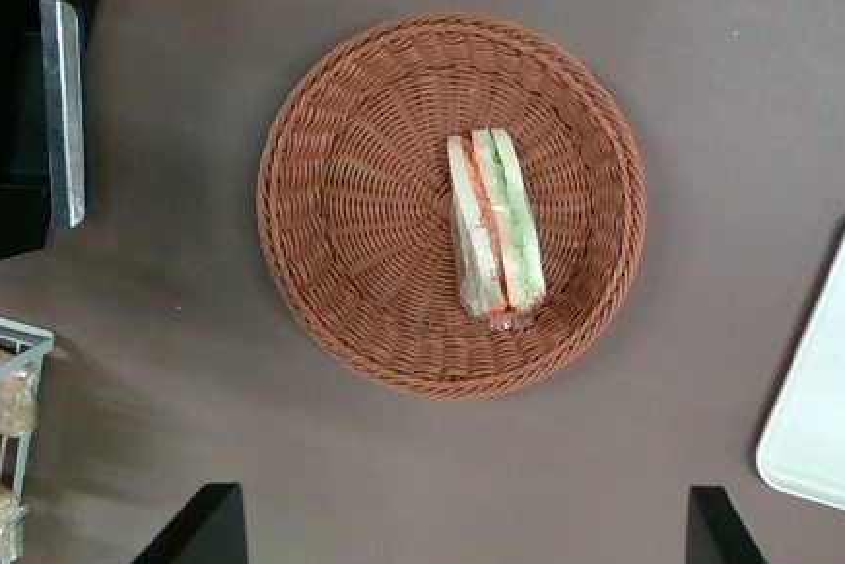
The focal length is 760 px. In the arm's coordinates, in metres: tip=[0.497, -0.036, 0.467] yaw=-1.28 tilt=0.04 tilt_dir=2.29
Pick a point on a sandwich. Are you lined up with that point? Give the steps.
Sandwich: at (494, 224)
Where the gripper would land: (526, 233)
Gap right in the image ~ -0.023 m
Gap up in the image ~ 0.007 m
Image right, in the arm's axes = (cos(yaw), sin(yaw)) = (cos(-1.28), sin(-1.28)) = (0.287, -0.958)
Image up, in the arm's axes = (-sin(yaw), cos(yaw)) = (0.958, 0.287)
Move = gap right * image right + gap up * image up = -0.023 * (0.287, -0.958) + 0.007 * (0.958, 0.287) = (0.000, 0.024) m
Goal = tip + move = (0.497, -0.036) + (0.000, 0.024) = (0.497, -0.012) m
Length of the move = sqrt(0.000**2 + 0.024**2) = 0.024 m
Lined up (within 0.02 m)? 0.024 >= 0.02, so no
